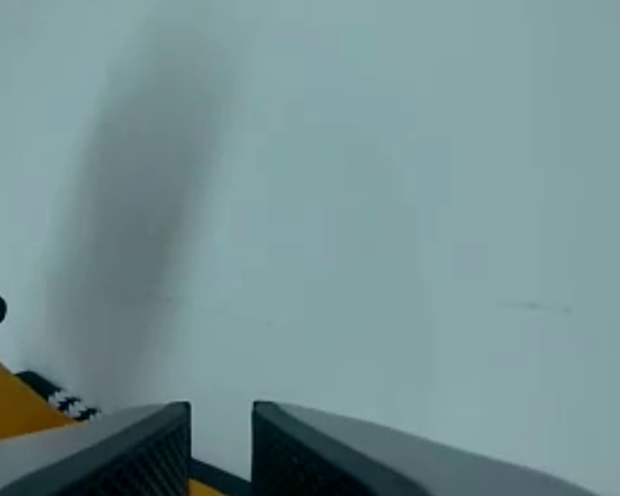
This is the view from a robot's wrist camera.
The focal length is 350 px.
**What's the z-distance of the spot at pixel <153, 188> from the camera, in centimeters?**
55.3 cm

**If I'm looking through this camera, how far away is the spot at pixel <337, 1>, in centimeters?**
43.8 cm

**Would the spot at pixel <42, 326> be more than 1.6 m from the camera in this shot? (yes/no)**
No

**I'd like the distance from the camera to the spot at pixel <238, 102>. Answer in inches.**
19.5 in

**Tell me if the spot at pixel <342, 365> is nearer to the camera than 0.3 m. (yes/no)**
No

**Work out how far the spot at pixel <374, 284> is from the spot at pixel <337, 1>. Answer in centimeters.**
40.1 cm

